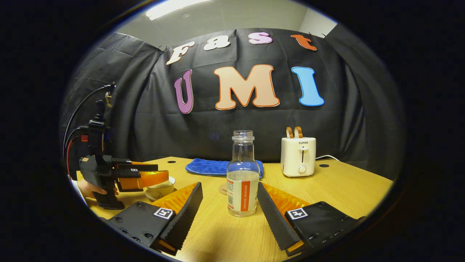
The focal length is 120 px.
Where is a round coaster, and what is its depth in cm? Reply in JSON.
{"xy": [223, 187], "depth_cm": 31.6}
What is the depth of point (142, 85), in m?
0.739
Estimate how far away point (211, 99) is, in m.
0.669
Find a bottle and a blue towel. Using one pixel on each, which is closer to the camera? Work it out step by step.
Bottle: pixel (242, 170), depth ≈ 16.9 cm
Blue towel: pixel (209, 167), depth ≈ 46.3 cm
Compare the depths: 16.9 < 46.3
Closer: bottle
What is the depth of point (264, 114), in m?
0.578
